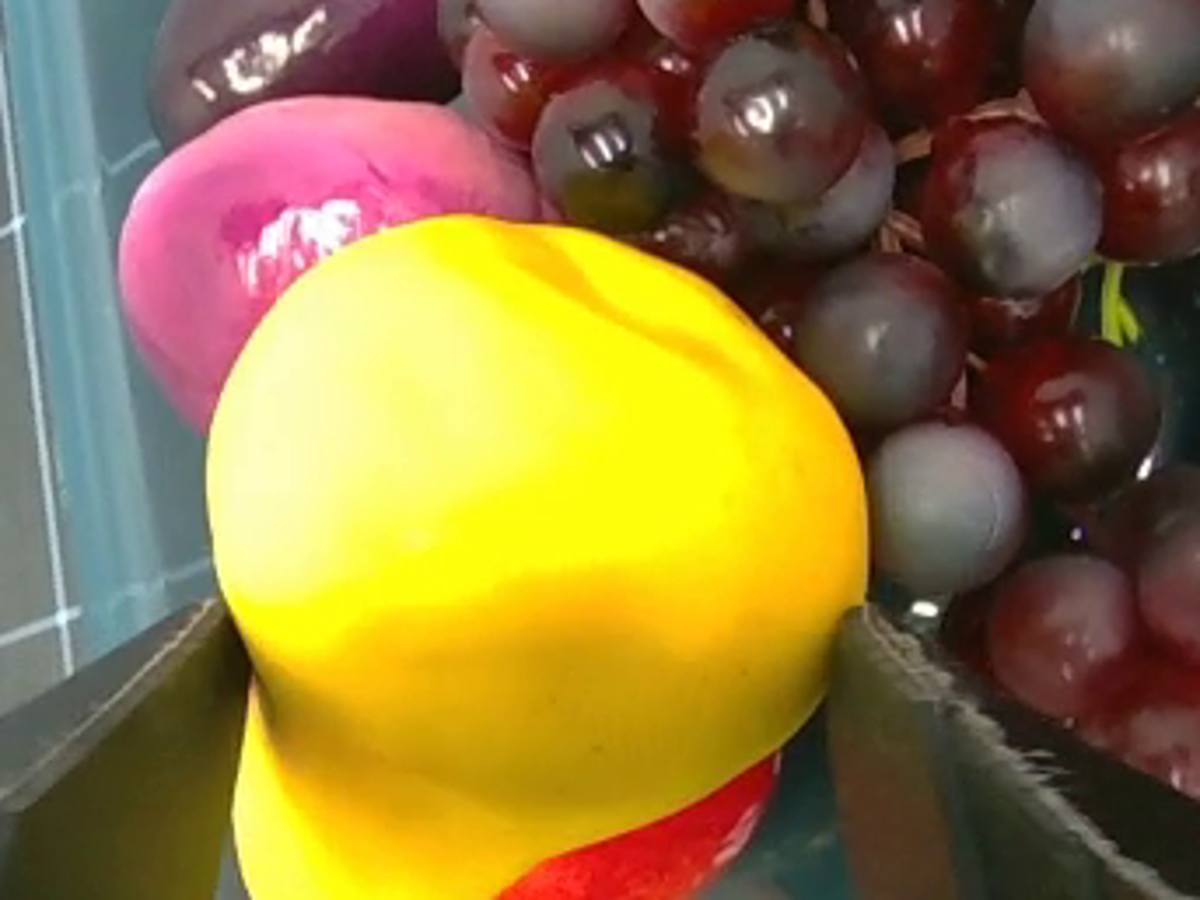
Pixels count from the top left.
Which lies at the greater depth: the yellow fruit at <537, 513> or the purple vegetable at <302, 176>? Return JSON.

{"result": "purple vegetable"}

how wide the yellow fruit at <537, 513> is in cm? Round it. Return JSON.

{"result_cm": 6}

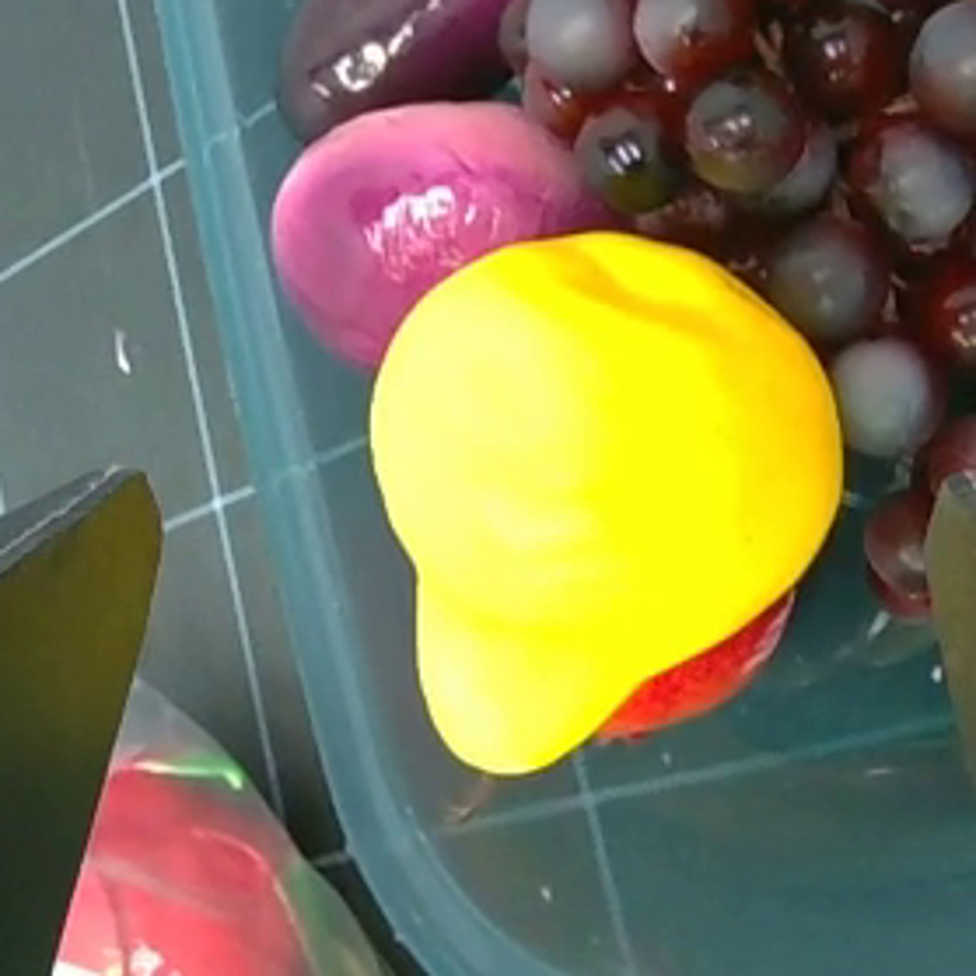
Which lies at the greater depth: the purple vegetable at <404, 194> or the yellow fruit at <606, 446>? Return JSON.

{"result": "purple vegetable"}

